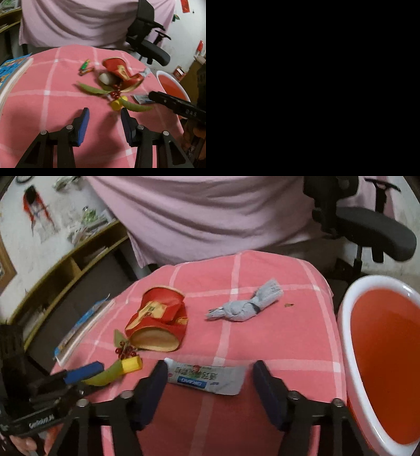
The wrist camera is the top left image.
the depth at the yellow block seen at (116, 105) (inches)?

5.2

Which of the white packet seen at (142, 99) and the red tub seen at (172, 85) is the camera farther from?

red tub

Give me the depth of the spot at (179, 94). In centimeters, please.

37.3

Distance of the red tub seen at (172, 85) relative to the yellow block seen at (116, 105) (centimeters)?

47.8

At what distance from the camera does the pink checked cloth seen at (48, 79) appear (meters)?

0.146

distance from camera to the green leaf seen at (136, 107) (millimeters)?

121

